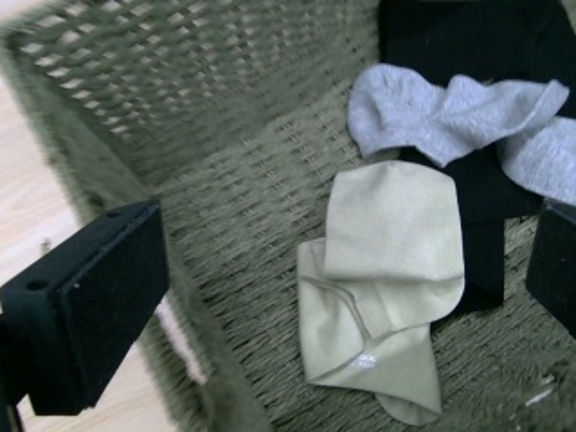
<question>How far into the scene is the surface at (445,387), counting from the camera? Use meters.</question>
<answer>0.230</answer>
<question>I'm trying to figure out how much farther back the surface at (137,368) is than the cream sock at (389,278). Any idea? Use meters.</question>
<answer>0.042</answer>
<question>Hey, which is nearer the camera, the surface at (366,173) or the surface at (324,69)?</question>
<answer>surface at (366,173)</answer>
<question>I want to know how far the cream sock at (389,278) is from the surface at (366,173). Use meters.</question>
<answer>0.073</answer>
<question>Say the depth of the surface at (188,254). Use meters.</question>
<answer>0.262</answer>
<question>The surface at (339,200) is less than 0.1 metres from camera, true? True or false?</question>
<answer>False.</answer>
